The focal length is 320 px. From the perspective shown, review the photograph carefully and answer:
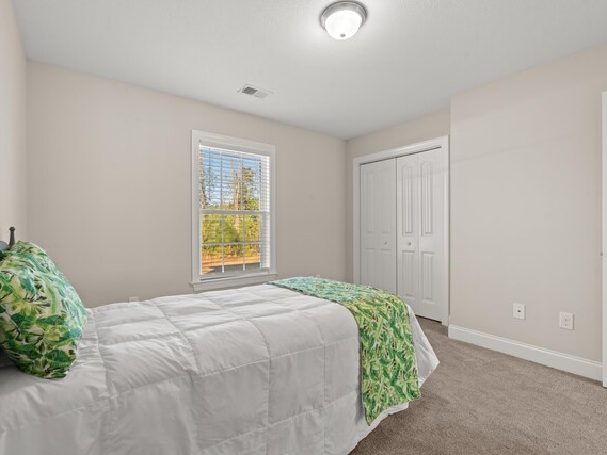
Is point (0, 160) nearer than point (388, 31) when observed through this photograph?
Yes

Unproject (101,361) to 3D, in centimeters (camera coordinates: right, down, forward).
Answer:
(-70, 47, 109)

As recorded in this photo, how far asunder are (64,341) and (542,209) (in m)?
3.40

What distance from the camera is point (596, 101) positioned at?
8.25 feet

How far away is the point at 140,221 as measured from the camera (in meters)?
3.11

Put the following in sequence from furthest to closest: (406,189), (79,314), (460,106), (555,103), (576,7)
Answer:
1. (406,189)
2. (460,106)
3. (555,103)
4. (576,7)
5. (79,314)

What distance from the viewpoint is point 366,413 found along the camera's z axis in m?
1.67

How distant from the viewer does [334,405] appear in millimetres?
1564

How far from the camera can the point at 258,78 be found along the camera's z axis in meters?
2.98

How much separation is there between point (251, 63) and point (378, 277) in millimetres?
3284

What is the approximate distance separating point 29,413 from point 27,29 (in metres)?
2.65

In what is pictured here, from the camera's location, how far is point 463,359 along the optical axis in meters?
2.84

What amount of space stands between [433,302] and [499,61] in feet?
8.69

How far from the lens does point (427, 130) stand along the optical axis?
3.97m

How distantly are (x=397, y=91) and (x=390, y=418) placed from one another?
2929 mm

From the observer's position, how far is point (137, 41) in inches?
92.6

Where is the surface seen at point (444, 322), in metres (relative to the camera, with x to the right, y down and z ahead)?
(1.67, 1.13, 3.82)

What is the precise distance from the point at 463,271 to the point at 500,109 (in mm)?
1624

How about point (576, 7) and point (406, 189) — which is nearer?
point (576, 7)

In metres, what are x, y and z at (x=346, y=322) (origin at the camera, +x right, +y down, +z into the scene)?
(0.23, 0.51, 1.69)

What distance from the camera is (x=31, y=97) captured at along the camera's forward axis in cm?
258

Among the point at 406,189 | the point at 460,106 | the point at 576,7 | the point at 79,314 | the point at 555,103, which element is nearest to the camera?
the point at 79,314
